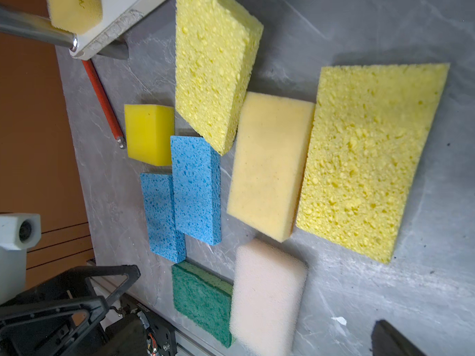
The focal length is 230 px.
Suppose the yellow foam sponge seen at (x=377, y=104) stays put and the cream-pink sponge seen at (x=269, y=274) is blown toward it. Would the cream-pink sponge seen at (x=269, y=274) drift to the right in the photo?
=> yes
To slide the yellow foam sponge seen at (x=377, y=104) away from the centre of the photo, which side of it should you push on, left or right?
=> left
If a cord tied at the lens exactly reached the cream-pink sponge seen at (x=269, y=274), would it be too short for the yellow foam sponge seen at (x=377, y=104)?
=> no
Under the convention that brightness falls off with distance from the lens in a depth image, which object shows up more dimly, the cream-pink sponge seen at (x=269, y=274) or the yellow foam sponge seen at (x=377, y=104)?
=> the cream-pink sponge
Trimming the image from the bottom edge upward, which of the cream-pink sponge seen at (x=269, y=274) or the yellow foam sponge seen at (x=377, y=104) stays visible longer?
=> the yellow foam sponge
